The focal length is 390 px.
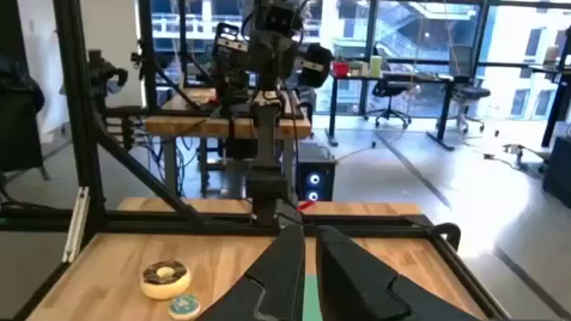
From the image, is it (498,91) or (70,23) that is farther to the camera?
(498,91)

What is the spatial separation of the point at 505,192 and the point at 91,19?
329.6cm

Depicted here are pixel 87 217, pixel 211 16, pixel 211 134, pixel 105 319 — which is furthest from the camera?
pixel 211 16

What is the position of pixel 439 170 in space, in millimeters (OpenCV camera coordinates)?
(1401, 95, 3538)

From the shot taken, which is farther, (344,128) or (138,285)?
(344,128)

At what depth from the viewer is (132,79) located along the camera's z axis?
8.176 ft

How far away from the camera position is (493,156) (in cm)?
397.3

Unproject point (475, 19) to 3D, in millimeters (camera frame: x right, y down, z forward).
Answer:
(2120, -1562, 4419)

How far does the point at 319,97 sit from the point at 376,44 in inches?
34.94

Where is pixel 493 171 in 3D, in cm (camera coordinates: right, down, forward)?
(192.0, 10.7, 358.6)

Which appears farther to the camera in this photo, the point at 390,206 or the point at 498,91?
the point at 498,91

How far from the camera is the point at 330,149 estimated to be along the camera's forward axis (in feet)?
13.404

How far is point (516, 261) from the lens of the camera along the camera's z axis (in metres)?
2.188

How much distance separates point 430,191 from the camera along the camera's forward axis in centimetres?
311.4

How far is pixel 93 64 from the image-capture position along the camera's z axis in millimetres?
1822

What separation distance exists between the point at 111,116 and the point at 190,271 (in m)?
1.419

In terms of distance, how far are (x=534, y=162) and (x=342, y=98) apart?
2054 millimetres

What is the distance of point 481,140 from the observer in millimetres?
4391

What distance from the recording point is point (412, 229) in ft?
2.791

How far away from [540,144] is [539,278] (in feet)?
8.039

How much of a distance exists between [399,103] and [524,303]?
10.181ft

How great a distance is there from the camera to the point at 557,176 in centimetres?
307.1

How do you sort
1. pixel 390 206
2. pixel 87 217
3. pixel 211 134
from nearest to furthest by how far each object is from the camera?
pixel 87 217, pixel 390 206, pixel 211 134
